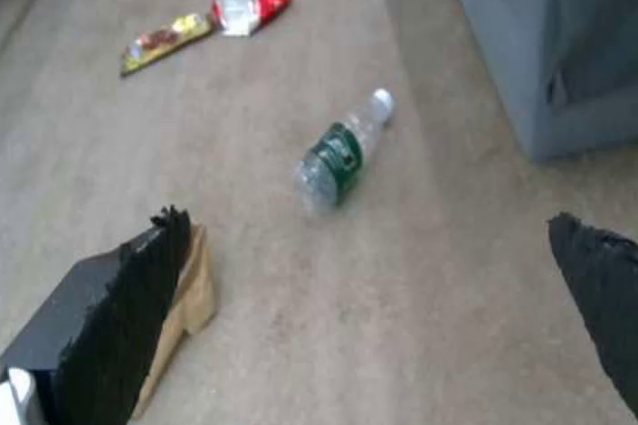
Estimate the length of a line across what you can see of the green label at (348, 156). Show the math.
Actual span: about 4.8 cm
Edges: (327, 167), (360, 151)
Span in the image = sqrt((360 - 327)^2 + (167 - 151)^2) = 37 px
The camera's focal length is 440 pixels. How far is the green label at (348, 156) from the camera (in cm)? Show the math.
Depth = focal length * actual span / span in the image = 440 * 4.8 / 37 = 57.1 cm
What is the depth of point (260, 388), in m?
0.474
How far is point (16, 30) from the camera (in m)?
1.175
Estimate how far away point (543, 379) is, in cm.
41.2
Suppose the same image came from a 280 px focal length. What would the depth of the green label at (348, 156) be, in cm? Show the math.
Depth = focal length * actual span / span in the image = 280 * 4.8 / 37 = 36.3 cm
